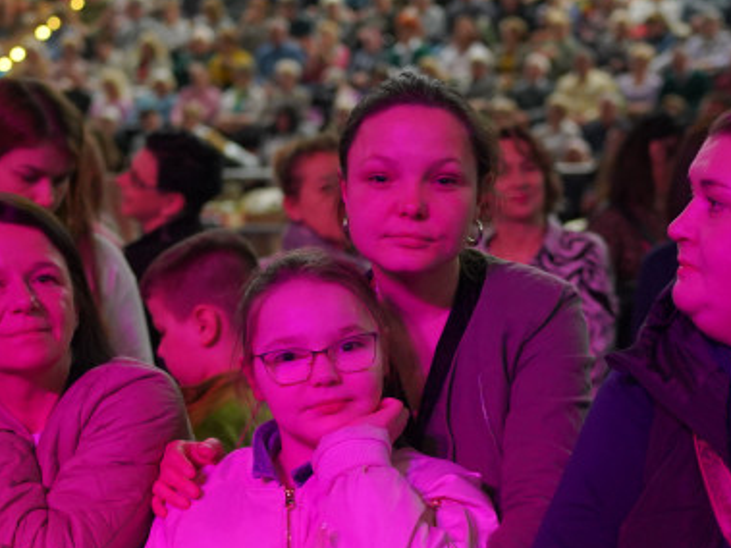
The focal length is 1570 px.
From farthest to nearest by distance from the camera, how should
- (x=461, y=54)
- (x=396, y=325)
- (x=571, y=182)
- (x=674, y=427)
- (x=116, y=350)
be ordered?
(x=461, y=54) → (x=571, y=182) → (x=116, y=350) → (x=396, y=325) → (x=674, y=427)

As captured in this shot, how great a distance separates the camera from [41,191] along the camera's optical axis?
3427 mm

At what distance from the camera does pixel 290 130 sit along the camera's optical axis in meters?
13.2

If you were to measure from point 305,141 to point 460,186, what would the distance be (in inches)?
94.8

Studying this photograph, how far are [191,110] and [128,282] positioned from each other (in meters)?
10.8

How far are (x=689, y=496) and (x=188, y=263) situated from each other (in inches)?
58.8

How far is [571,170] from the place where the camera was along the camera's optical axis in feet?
28.5

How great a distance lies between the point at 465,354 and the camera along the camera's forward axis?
2169mm

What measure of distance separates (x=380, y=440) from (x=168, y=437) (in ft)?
1.68

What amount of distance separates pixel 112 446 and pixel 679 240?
0.90 meters

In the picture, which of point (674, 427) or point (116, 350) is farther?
point (116, 350)

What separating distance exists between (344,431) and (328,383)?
94mm

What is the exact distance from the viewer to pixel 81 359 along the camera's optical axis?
2.52 meters

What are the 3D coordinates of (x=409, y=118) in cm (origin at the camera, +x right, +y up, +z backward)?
(6, 22, -220)

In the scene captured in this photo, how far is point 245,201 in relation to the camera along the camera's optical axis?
10215 millimetres

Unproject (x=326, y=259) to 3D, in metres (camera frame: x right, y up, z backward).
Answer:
(-0.05, 0.02, -2.12)

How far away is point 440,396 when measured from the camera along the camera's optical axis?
2.17 metres

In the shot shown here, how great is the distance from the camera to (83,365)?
251cm

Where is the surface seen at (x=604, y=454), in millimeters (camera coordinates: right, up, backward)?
(283, -214, -1856)

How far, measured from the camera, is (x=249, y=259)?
3113 millimetres

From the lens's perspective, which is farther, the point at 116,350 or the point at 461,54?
the point at 461,54

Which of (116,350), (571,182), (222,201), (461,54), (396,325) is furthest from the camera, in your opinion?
(461,54)
